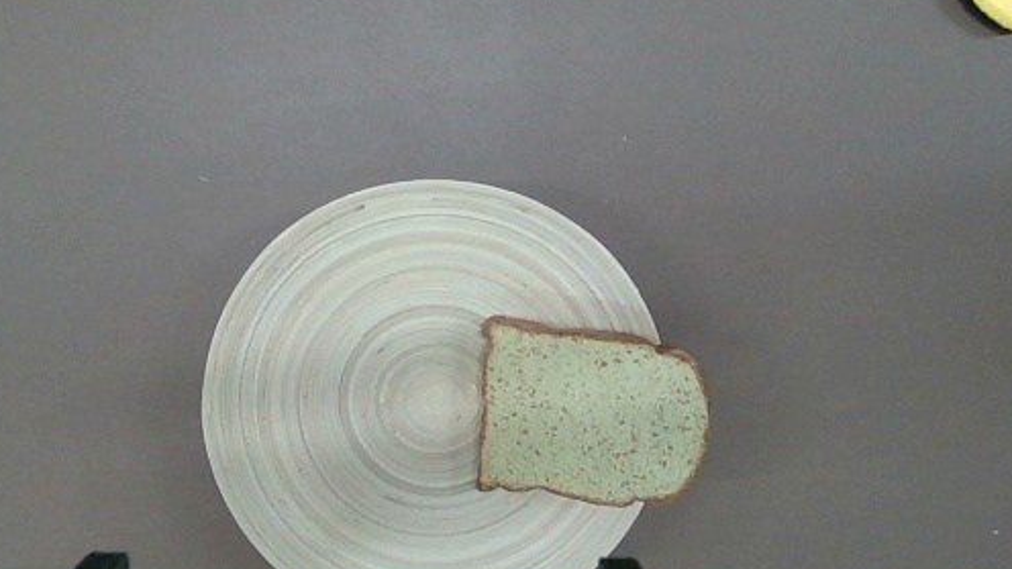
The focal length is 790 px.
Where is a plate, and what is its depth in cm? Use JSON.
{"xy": [343, 366], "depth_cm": 53.2}
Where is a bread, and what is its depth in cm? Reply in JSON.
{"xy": [594, 412], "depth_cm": 49.9}
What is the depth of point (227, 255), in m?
0.54
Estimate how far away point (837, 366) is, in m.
0.54
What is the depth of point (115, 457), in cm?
55.1
